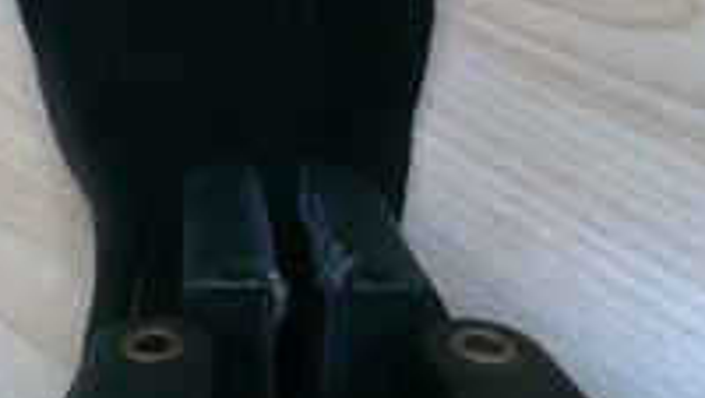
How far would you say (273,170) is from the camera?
99 mm

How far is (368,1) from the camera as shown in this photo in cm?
11.1

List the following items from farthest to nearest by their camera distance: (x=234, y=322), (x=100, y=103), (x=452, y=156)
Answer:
(x=452, y=156), (x=100, y=103), (x=234, y=322)

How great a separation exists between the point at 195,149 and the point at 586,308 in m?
0.06

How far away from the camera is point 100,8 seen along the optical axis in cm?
10.6

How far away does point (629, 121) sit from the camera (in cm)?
12.9

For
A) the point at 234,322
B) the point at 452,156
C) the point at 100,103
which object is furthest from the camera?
the point at 452,156

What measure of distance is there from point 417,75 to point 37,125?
58mm

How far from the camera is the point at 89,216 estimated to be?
0.330 feet

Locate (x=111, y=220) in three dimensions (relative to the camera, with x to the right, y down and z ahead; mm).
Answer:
(-30, 3, 93)

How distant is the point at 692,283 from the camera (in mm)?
122

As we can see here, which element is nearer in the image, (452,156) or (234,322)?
(234,322)

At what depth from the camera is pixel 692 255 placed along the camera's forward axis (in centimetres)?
12.3

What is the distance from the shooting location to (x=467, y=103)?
127mm

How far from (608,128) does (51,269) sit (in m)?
0.09

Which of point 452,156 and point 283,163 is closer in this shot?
point 283,163

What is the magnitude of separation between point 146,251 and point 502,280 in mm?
54

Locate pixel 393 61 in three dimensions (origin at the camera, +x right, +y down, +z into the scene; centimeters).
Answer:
(0.5, -1.9, 10.8)

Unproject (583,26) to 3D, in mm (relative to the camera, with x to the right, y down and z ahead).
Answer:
(36, -28, 134)

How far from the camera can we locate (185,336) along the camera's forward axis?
0.07m

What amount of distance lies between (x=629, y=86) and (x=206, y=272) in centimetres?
8.3

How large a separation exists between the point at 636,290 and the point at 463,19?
0.05 m

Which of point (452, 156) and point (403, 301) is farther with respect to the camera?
point (452, 156)
